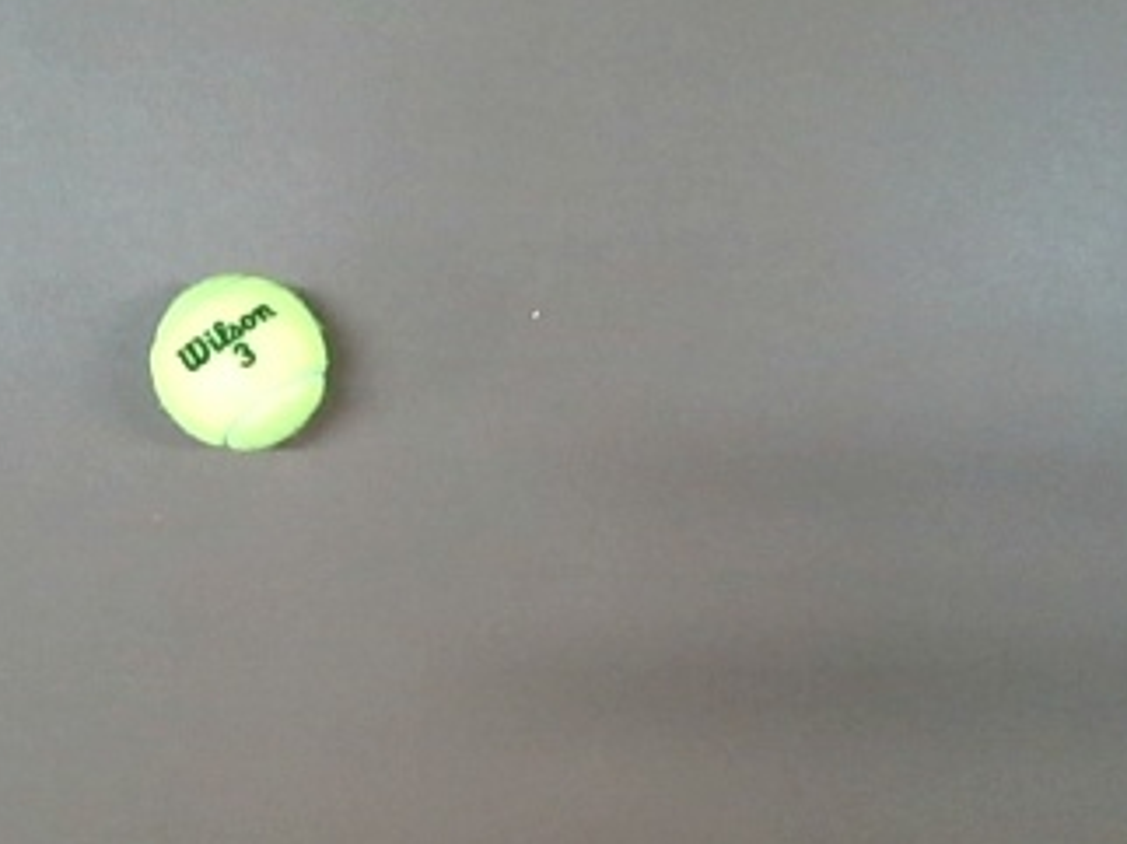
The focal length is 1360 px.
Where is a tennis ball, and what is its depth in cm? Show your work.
Position in the image: (243, 355)
Endpoints: (161, 323), (317, 401)
Apparent size = √((317 − 161)² + (401 − 323)²) = 174 px
True size ≈ 6.7 cm
Depth = focal length × true size / apparent size = 1360 × 6.7 / 174 = 52.4 cm
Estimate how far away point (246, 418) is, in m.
0.528
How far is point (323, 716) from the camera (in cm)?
60.3
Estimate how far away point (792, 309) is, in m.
0.574
